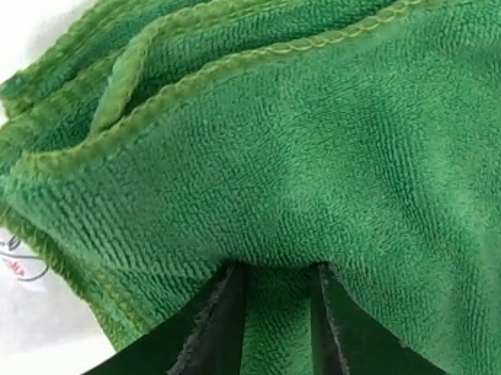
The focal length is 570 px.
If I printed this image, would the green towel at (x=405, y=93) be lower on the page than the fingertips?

No.

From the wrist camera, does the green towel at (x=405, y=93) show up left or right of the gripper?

Confirmed: right.

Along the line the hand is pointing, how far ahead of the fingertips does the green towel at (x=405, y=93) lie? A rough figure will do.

0.02 meters forward.

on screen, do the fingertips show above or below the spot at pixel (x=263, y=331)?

The fingertips appear above the spot at pixel (x=263, y=331) in the image.

